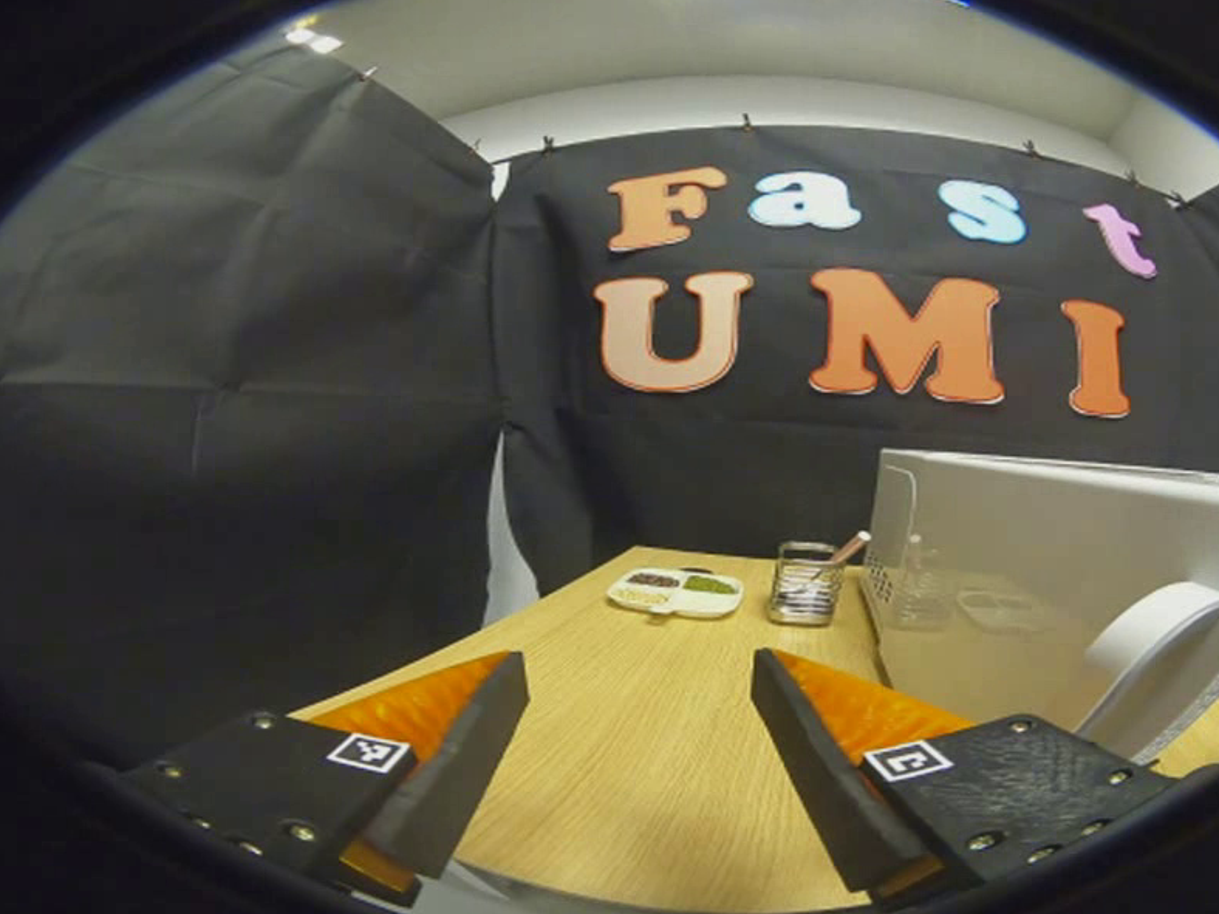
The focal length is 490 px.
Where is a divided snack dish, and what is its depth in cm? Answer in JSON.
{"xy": [675, 593], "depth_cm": 66.8}
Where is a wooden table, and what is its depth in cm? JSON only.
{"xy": [636, 814], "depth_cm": 23.9}
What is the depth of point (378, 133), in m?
0.732
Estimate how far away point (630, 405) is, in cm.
102.3
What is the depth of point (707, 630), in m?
0.569
